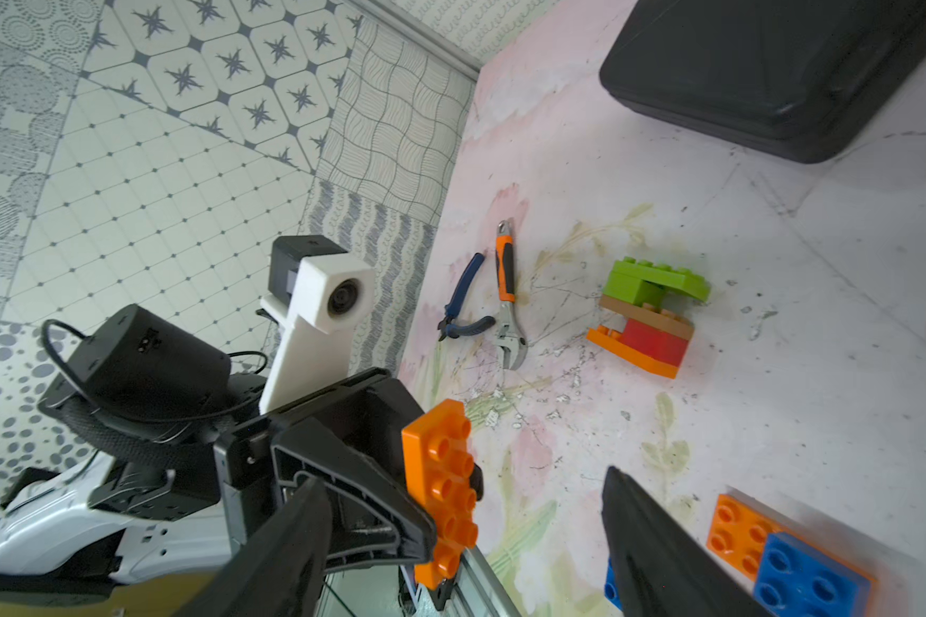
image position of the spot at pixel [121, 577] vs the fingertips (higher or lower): lower
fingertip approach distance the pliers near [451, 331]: 39.7 centimetres
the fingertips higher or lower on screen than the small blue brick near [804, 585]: higher
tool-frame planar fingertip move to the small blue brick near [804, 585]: 15.7 centimetres to the right / 9.8 centimetres down
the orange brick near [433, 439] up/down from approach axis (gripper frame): 2.4 centimetres down
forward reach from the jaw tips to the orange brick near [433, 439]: 3.9 centimetres
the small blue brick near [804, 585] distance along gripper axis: 3.0 centimetres
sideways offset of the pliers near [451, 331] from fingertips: 2.0 centimetres to the left
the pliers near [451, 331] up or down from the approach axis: down
